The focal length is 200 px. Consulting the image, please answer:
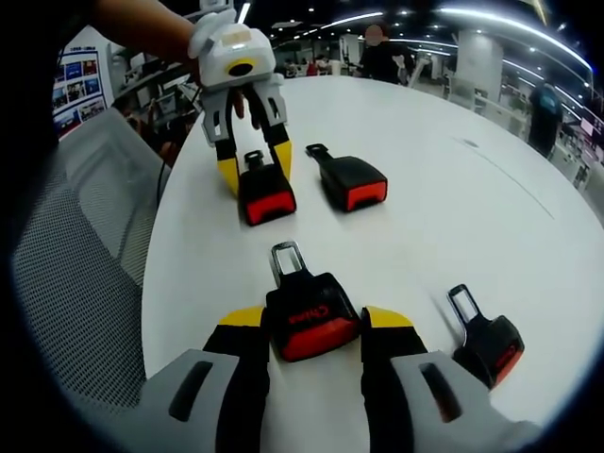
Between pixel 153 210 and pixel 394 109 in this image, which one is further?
pixel 394 109

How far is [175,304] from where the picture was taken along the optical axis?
0.419 feet

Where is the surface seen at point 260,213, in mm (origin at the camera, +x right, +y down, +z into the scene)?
(-43, -9, 179)

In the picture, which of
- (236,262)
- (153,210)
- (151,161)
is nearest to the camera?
(236,262)

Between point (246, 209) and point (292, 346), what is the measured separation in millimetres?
125

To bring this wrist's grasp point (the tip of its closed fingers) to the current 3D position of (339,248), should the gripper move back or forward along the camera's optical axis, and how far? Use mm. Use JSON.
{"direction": "forward", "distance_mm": 31}

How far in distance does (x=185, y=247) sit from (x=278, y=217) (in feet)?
0.328

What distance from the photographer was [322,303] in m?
0.105

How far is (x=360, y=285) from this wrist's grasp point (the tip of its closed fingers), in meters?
0.038

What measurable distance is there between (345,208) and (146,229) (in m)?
0.249

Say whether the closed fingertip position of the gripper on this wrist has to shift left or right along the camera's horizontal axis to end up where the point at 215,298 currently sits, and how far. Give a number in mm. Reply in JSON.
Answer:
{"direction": "left", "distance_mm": 74}

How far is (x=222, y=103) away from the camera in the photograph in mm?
175

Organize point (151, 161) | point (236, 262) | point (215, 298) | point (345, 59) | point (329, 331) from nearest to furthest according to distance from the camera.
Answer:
point (329, 331)
point (215, 298)
point (236, 262)
point (151, 161)
point (345, 59)

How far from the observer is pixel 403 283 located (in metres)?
0.128

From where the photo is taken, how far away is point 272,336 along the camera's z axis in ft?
0.331

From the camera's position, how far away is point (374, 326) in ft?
0.269

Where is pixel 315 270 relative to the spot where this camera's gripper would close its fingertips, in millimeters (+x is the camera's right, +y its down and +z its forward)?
(2, -27, 18)

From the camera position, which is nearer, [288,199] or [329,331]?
[329,331]

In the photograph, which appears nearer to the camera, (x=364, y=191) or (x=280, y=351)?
(x=280, y=351)

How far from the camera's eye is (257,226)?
18.3 cm

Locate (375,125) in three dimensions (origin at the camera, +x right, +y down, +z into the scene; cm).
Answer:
(13.9, -20.4, 36.2)

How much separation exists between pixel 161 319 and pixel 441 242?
0.247 meters

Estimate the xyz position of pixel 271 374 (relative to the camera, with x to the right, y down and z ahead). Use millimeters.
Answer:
(-22, 90, 93)

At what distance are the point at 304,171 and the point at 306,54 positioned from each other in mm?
6299

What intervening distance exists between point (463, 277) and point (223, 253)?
20.4 cm

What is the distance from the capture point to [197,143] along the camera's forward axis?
397 mm

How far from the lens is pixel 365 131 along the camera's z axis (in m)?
0.333
